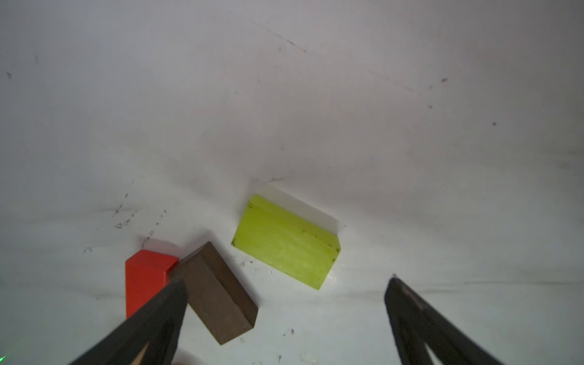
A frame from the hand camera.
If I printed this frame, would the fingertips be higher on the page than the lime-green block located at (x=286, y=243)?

no

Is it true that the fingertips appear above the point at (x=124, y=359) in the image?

yes

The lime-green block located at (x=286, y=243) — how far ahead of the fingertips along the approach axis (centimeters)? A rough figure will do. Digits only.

3

